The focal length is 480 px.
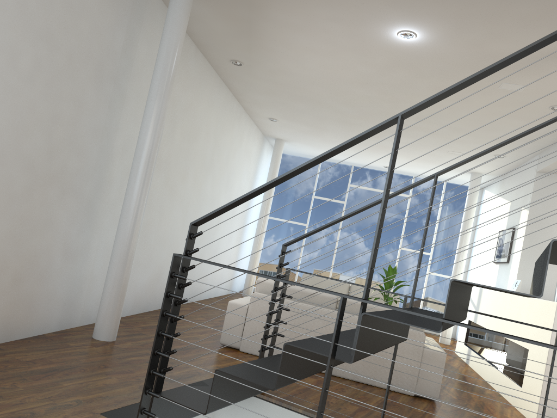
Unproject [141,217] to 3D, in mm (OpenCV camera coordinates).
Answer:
(-897, -28, 3162)

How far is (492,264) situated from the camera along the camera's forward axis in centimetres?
622

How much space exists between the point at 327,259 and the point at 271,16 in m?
5.10

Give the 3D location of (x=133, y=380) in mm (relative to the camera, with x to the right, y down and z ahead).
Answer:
(-738, 807, 2456)

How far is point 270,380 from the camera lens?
1.76 m

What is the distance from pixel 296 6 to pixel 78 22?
1375 millimetres

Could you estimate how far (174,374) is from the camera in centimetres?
269

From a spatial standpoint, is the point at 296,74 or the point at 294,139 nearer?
the point at 296,74

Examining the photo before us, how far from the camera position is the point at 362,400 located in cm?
298

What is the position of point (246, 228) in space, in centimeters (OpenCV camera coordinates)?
(-48, 11, 731)

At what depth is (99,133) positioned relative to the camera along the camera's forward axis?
310 centimetres

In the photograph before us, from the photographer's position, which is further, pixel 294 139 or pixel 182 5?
pixel 294 139

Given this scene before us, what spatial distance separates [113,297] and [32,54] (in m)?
1.50

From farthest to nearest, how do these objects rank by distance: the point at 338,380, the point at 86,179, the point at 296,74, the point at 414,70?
the point at 296,74 > the point at 414,70 > the point at 338,380 > the point at 86,179

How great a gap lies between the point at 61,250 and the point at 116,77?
117cm

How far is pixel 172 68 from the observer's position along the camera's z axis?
319 centimetres

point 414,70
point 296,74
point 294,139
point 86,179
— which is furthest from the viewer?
point 294,139

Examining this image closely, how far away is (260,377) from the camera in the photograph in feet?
5.82

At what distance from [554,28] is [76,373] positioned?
3248mm

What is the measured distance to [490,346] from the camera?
15.2ft

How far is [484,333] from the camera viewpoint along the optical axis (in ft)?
16.2

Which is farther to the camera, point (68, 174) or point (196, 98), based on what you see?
point (196, 98)

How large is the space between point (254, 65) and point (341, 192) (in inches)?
155
